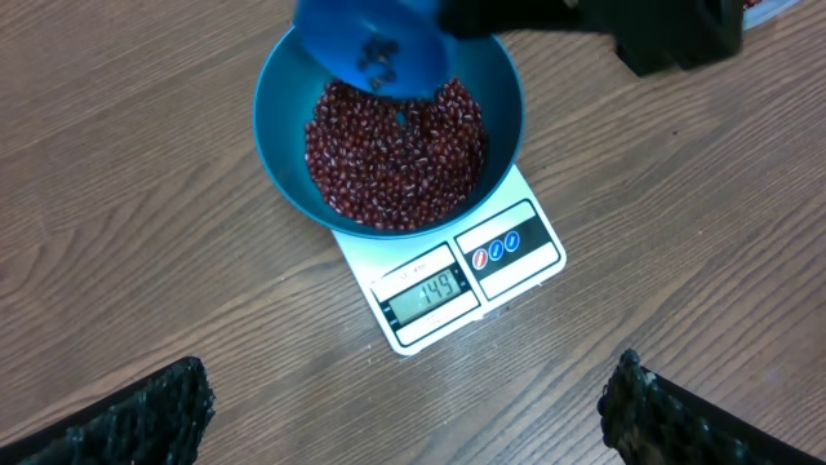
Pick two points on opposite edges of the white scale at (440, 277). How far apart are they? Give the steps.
Real size ≈ 15.2 cm
Edges: (366, 296), (541, 209)
Apparent size = √((541 - 366)² + (296 - 209)²) = 195 px
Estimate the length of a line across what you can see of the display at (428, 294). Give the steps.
Real size ≈ 5.1 cm
Edges: (395, 312), (454, 280)
Apparent size = √((454 - 395)² + (312 - 280)²) = 67 px
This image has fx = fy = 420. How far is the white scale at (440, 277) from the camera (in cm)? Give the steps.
Distance from the camera = focal length × real size / apparent size = 420 × 15.2 / 195 = 32.7 cm
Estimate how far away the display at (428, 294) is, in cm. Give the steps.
Distance from the camera = focal length × real size / apparent size = 420 × 5.1 / 67 = 32.0 cm
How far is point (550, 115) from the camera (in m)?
0.369
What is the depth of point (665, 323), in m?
0.331
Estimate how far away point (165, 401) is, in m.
0.080
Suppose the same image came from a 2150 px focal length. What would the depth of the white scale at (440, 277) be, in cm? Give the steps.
Distance from the camera = focal length × real size / apparent size = 2150 × 15.2 / 195 = 167.6 cm
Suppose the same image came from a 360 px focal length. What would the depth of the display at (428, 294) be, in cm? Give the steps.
Distance from the camera = focal length × real size / apparent size = 360 × 5.1 / 67 = 27.4 cm
